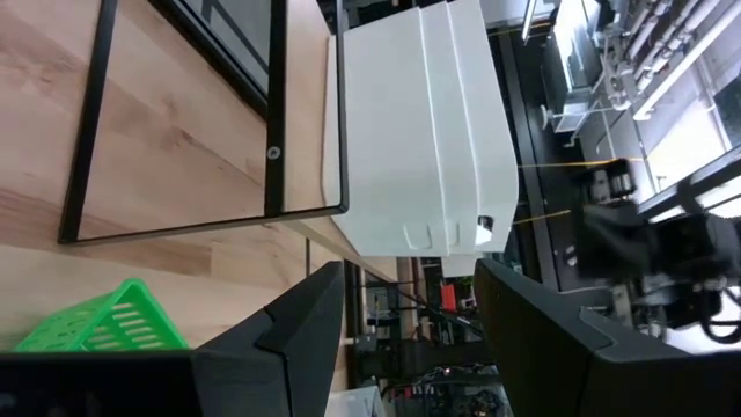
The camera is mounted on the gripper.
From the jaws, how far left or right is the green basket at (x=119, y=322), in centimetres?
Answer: left by 16.3 centimeters
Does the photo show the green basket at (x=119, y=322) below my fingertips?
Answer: yes
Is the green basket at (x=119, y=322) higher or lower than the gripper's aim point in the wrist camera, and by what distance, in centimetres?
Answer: down by 8.3 centimeters
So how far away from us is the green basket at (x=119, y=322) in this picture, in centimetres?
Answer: approximately 22.2 centimeters
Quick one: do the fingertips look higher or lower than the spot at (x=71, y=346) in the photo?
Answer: higher
